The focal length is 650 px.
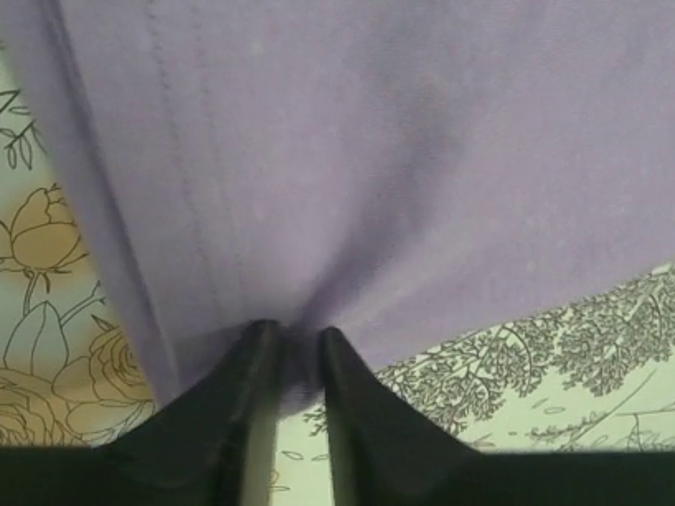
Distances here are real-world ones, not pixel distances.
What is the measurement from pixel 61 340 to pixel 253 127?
6.1 centimetres

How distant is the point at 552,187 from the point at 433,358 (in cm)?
5.7

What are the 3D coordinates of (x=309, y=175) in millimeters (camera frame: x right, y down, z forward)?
(-6, -16, 131)

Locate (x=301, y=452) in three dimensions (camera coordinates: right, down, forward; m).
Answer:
(-0.010, 0.057, 0.184)

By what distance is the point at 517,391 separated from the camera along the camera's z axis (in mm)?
208

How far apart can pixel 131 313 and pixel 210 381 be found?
0.041 metres

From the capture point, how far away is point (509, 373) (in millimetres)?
201

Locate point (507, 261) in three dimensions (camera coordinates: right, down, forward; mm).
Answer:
(43, 2, 167)

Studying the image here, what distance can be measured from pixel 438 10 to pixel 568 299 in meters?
0.101

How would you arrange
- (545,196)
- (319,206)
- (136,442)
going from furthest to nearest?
(545,196) → (319,206) → (136,442)

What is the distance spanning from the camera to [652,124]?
0.521 ft

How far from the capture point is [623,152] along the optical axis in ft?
0.526

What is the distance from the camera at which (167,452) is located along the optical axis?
75 mm

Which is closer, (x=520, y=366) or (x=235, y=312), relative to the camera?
(x=235, y=312)

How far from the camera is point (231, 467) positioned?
7.1 cm

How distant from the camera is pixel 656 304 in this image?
20.9 centimetres

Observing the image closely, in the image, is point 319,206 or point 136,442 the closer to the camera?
point 136,442

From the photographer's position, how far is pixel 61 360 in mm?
136

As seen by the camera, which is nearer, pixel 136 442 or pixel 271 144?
pixel 136 442

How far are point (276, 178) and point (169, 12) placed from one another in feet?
0.123

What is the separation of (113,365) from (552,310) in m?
0.123

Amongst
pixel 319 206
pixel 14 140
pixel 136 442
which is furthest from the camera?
pixel 319 206

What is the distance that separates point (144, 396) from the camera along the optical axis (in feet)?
0.496
